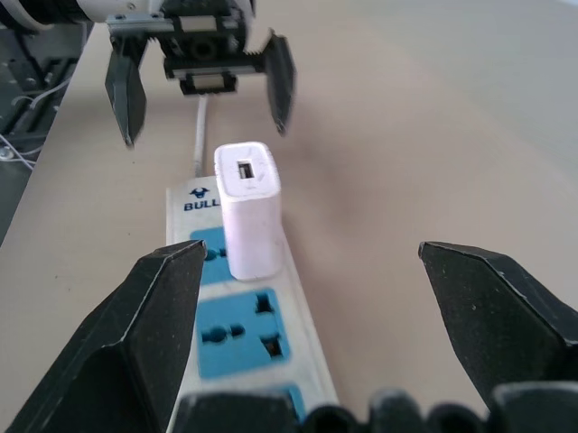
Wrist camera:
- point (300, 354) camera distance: 147 millimeters
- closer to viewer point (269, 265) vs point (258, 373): point (258, 373)
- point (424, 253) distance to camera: 103 millimeters
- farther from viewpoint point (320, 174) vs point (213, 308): point (320, 174)
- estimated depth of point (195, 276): 95 millimeters
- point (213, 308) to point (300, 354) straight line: 43 millimeters
